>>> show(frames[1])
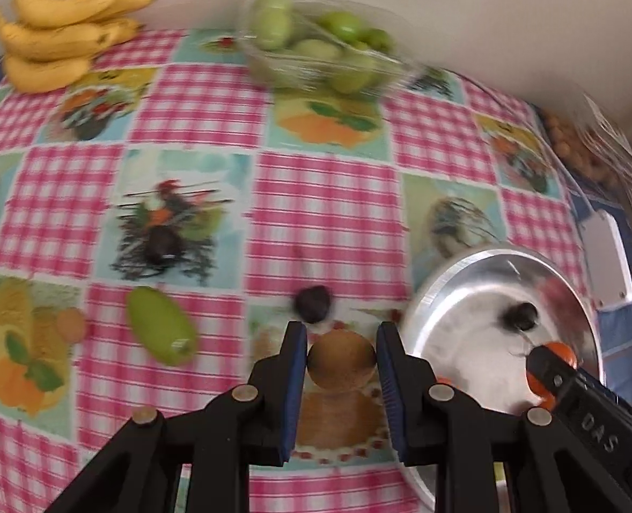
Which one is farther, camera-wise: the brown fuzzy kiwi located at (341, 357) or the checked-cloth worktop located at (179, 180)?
checked-cloth worktop

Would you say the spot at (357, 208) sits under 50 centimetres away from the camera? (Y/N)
Y

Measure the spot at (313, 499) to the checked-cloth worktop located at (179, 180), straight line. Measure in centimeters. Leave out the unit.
25.9

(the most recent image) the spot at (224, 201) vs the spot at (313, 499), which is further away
spot at (224, 201)

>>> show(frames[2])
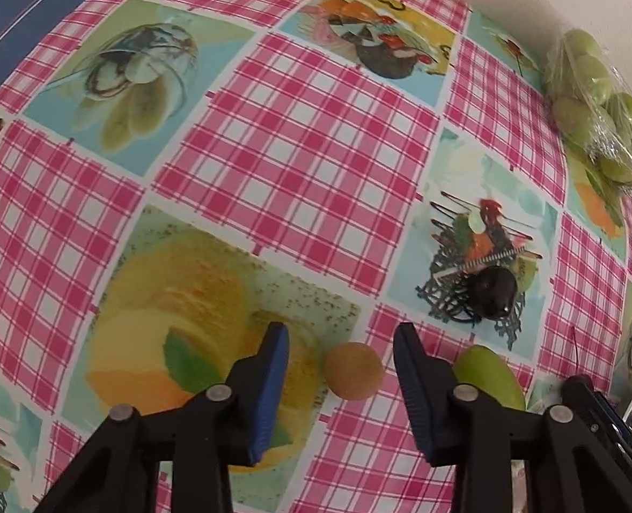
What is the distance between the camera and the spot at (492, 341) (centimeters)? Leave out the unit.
16.7

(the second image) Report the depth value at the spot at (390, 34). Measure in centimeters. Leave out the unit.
19.8

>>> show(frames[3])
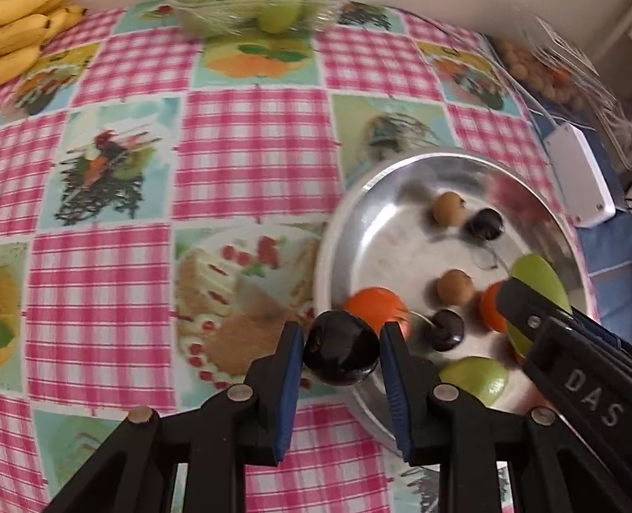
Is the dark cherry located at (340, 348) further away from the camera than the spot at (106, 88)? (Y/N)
N

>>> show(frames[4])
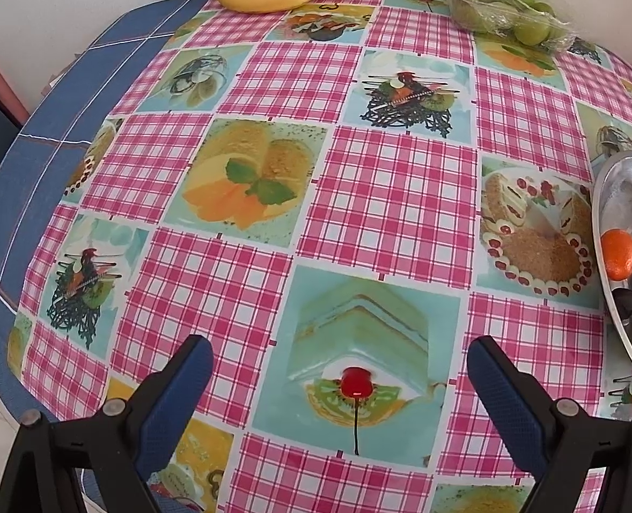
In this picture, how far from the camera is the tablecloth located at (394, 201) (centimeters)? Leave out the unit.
23.7

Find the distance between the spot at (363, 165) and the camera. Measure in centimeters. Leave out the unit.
25.1

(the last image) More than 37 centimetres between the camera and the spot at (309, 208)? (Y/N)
N

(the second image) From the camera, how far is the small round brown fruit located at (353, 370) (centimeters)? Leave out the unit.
12.9

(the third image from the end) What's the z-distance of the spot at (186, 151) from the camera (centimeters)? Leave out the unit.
15.0

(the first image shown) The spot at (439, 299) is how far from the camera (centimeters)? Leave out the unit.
23.4

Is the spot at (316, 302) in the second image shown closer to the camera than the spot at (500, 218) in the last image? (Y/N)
Y

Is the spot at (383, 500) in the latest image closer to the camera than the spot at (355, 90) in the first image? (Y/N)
Y

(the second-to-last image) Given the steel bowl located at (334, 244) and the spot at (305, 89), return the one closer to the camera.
steel bowl located at (334, 244)

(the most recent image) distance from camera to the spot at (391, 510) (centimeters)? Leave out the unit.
15.7

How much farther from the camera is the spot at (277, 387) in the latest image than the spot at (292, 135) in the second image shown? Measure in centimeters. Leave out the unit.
3.4

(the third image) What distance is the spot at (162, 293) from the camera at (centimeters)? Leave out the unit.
19.5

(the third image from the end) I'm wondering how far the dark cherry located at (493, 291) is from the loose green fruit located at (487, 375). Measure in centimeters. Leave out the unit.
4.4

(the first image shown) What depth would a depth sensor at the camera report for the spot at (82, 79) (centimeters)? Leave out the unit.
27.1

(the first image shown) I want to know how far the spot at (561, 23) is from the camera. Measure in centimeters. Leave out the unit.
27.4

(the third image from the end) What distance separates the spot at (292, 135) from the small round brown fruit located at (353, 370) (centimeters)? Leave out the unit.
11.9

